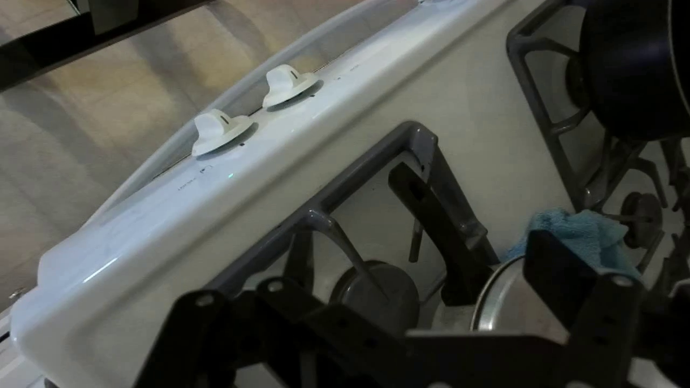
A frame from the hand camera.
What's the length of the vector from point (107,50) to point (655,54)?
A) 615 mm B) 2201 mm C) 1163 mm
C) 1163 mm

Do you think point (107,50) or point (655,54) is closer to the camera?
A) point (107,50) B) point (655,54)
B) point (655,54)

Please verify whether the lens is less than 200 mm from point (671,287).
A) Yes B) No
B) No

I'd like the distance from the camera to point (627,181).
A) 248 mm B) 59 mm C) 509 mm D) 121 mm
C) 509 mm

